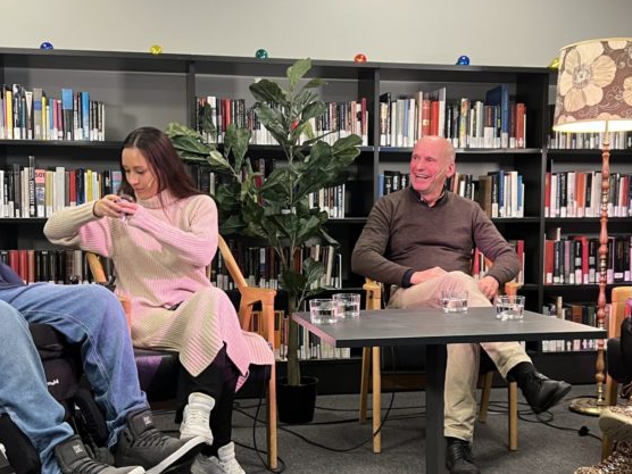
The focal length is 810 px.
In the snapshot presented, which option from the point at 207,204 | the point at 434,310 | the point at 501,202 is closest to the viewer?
the point at 434,310

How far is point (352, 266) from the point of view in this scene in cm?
344

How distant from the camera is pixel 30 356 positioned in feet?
6.31

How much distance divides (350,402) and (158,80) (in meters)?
1.97

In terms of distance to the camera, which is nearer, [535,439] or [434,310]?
[434,310]

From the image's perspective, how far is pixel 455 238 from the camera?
3.45 meters

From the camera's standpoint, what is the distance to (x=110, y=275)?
3.46 meters

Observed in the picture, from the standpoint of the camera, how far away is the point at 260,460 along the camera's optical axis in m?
2.92

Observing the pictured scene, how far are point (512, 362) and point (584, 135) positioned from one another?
2.17 meters

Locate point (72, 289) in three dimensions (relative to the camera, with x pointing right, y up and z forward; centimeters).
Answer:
(-67, -15, 224)

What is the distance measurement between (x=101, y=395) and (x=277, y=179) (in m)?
1.58

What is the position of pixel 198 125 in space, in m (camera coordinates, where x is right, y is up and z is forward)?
(-0.58, 0.54, 4.02)

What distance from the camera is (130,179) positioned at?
300cm

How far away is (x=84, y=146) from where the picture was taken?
13.1 feet

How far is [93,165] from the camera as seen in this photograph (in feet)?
14.0

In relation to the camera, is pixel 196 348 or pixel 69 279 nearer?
pixel 196 348

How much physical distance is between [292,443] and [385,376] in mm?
519

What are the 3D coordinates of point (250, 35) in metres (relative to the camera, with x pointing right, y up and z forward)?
(-0.35, 1.09, 4.47)

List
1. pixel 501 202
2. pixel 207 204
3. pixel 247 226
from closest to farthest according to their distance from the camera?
pixel 207 204 → pixel 247 226 → pixel 501 202

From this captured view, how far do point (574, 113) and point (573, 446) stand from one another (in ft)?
4.36

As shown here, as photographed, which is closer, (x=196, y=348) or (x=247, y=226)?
(x=196, y=348)

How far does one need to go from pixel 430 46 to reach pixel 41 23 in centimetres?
211

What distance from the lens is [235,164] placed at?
3.69 meters
